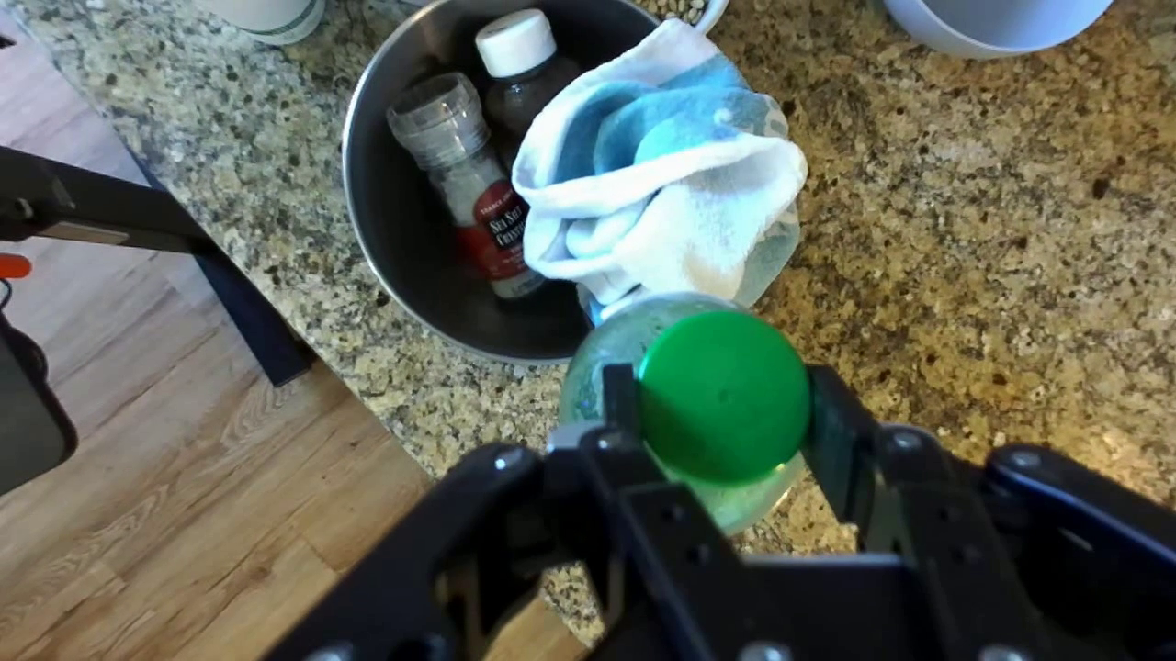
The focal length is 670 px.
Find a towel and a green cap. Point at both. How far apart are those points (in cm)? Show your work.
Towel: pixel (659, 173), depth ≈ 30.9 cm
Green cap: pixel (720, 373), depth ≈ 15.6 cm
Difference across the image ≈ 8.2 cm
Depth difference = 30.9 − 15.6 = 15.3 cm
Total distance = √(difference across the image² + depth difference²) = √(8.2² + 15.3²) = 17.4 cm
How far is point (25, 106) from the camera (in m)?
1.243
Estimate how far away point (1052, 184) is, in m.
0.512
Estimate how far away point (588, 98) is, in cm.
34.1
